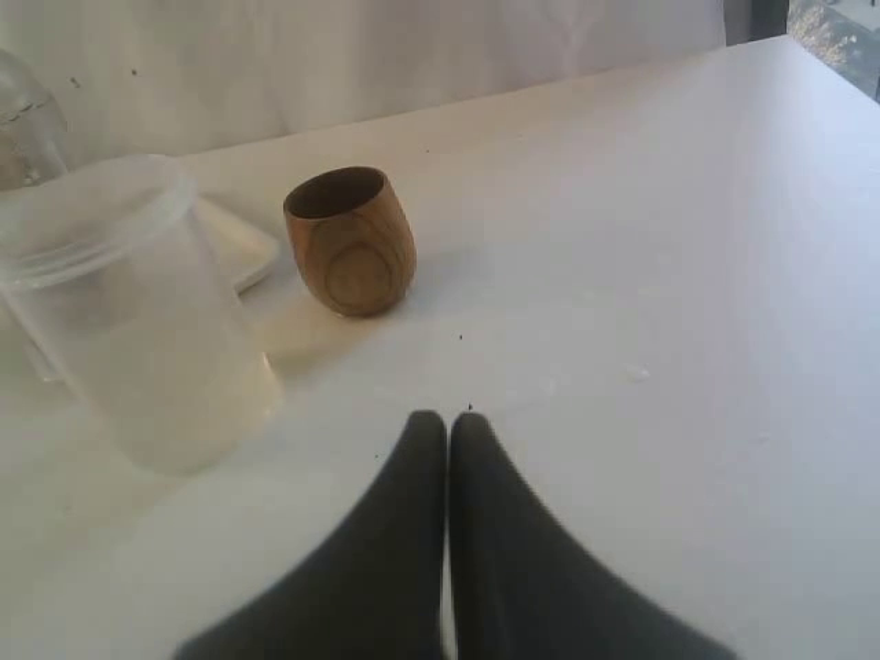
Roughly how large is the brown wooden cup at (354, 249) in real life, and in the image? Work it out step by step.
Actual size ≈ 10.5 cm
Edge pixels: (328, 171), (376, 316)
Size in the image = sqrt((376 - 328)^2 + (316 - 171)^2) = 153 px
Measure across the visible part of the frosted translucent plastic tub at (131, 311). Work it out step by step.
Actual size ≈ 17.3 cm
Edge pixels: (69, 175), (194, 470)
Size in the image = sqrt((194 - 69)^2 + (470 - 175)^2) = 320 px
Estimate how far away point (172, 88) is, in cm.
76.9
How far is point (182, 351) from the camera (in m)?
0.355
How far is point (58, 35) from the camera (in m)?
0.728
